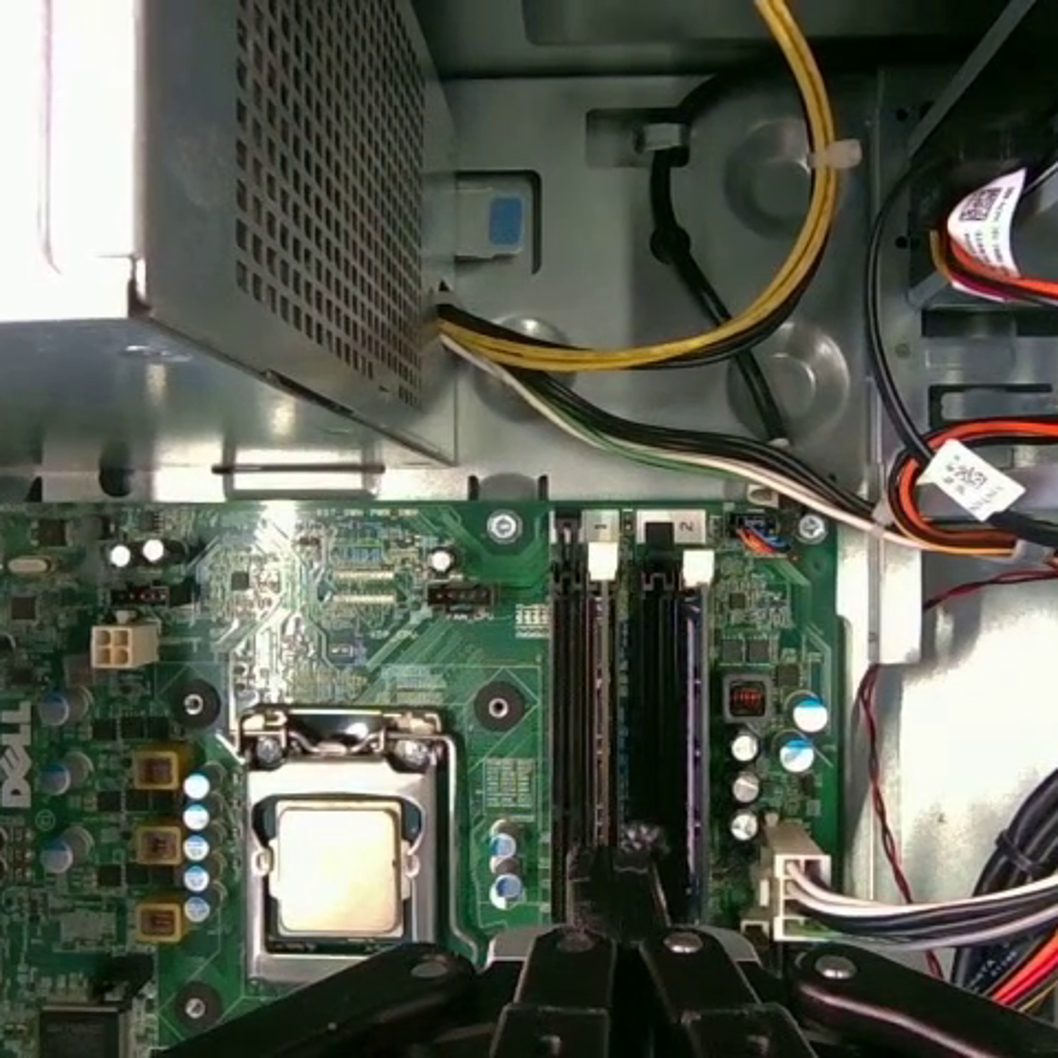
Could you tell me the width of the square metal processor socket at (336, 849), in centimeters? Answer: 3.1 cm wide.
I want to know how far the square metal processor socket at (336, 849) is from the motherboard at (203, 754). In centimeters, please. Answer: About 4.1 cm, straight-line.
please estimate depth for the square metal processor socket at (336, 849)
In centimeters, please. Answer: Around 20.6 cm.
